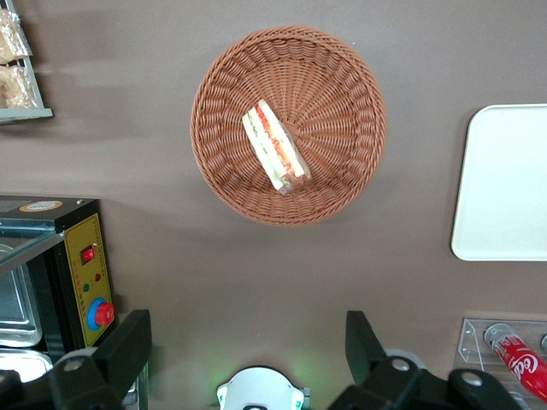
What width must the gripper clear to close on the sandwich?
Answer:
5.4 centimetres
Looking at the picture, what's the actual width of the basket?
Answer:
29.2 centimetres
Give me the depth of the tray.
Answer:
55.1 centimetres
